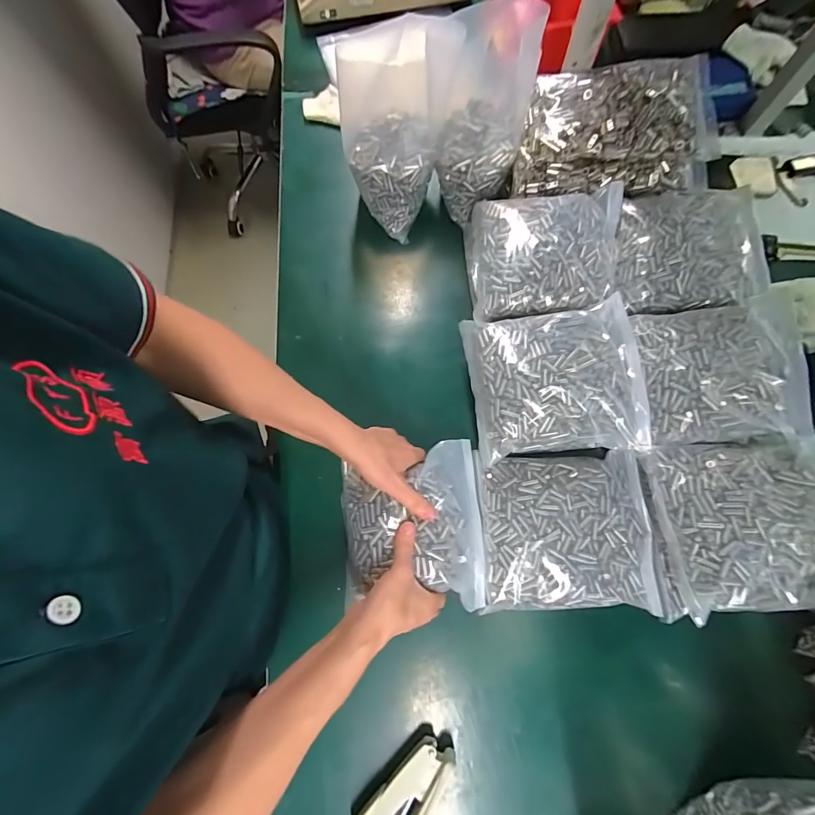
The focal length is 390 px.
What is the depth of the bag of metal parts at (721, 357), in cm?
44.4
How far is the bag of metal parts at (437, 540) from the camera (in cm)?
44.3
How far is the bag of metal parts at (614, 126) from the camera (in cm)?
51.2
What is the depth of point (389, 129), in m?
0.476
